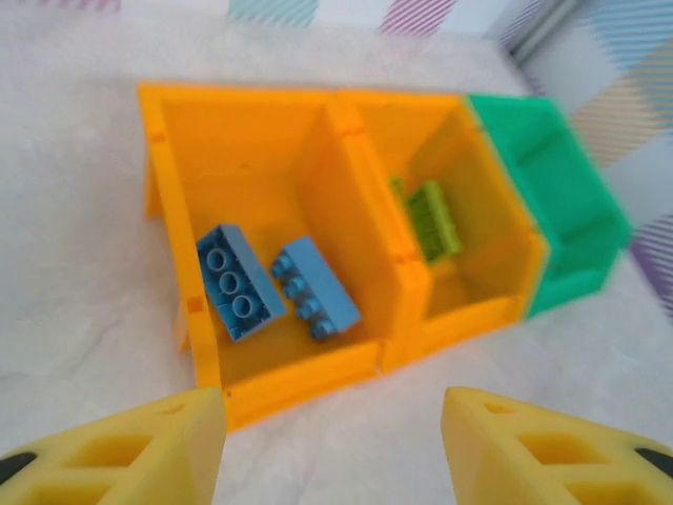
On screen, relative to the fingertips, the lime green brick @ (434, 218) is higher.
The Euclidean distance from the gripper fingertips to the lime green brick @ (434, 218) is 10.1 inches.
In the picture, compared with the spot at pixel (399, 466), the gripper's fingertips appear higher.
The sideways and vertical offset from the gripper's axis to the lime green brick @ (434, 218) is 3.3 inches right and 1.8 inches down.
